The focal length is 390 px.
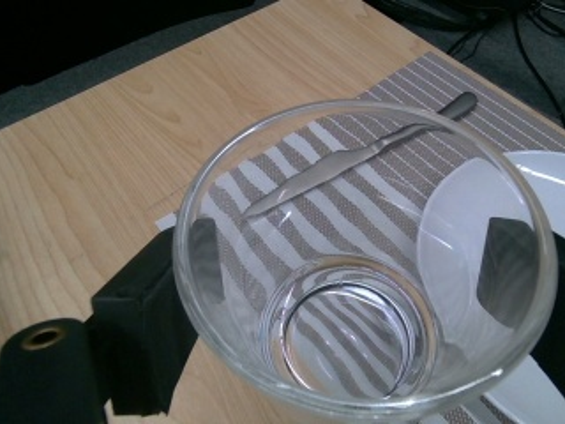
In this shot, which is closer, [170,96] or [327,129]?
[327,129]

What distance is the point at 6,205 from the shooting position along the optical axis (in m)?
0.306

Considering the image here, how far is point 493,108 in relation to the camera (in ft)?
1.053

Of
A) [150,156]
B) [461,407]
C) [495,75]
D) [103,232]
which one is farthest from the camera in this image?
[495,75]

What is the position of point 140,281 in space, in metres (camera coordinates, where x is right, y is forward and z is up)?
(-0.025, 0.070, -0.012)

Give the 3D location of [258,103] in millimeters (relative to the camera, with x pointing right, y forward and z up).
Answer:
(-20, 344, 96)

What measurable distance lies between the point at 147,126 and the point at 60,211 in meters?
0.096

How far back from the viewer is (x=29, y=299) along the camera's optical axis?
26.5cm

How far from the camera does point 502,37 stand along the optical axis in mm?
1393

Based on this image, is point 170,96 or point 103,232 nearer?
point 103,232

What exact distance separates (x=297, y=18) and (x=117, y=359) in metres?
0.413

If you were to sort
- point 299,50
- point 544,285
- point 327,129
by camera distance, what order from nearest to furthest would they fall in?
point 544,285 < point 327,129 < point 299,50

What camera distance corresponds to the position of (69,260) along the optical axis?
277 millimetres

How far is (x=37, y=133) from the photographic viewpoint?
13.49 inches

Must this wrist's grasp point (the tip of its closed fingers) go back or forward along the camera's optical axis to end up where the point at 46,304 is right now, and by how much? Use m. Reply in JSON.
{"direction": "forward", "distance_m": 0.151}

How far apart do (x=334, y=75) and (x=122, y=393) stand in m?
0.338

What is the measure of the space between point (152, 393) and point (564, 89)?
1.592 m

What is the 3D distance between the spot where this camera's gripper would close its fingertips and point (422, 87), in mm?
281

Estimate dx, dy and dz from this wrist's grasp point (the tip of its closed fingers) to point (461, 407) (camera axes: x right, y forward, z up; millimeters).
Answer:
(82, 95, -103)

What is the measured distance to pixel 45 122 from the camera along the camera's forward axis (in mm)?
349

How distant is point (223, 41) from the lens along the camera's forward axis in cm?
39.4

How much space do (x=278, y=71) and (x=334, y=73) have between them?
0.175ft

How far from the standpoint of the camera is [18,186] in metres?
0.314

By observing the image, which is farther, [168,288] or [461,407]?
[461,407]

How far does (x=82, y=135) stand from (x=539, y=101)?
1382mm

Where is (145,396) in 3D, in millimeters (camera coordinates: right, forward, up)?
(-24, 69, -32)

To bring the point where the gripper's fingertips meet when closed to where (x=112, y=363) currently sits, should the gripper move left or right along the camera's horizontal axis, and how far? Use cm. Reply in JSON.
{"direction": "left", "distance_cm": 4.8}
